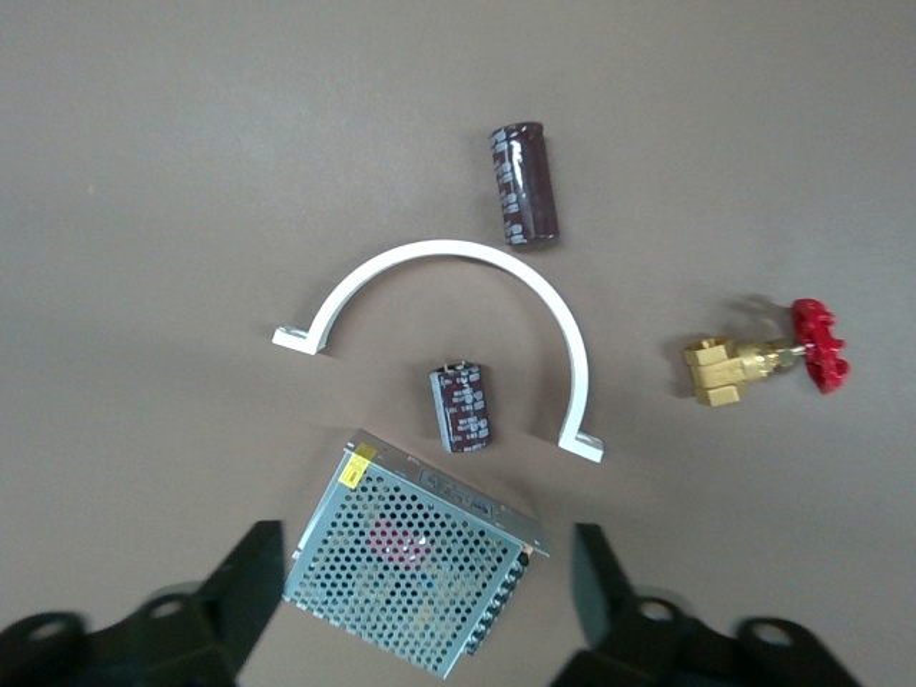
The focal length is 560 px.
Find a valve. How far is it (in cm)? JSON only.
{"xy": [769, 361], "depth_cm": 30.0}
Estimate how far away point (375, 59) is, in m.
0.310
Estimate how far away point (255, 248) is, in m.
0.327
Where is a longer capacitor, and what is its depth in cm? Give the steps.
Pixel: (525, 182)
Endpoints: (514, 123), (533, 245)
Span in pixels = √((533 - 514)² + (245 - 123)²) = 123 px
Actual span ≈ 6.4 cm
Distance = focal length · actual span / span in pixels = 560 · 6.4 / 123 = 29.1 cm
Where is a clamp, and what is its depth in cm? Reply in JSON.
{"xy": [440, 249], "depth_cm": 30.4}
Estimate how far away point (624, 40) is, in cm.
30.5
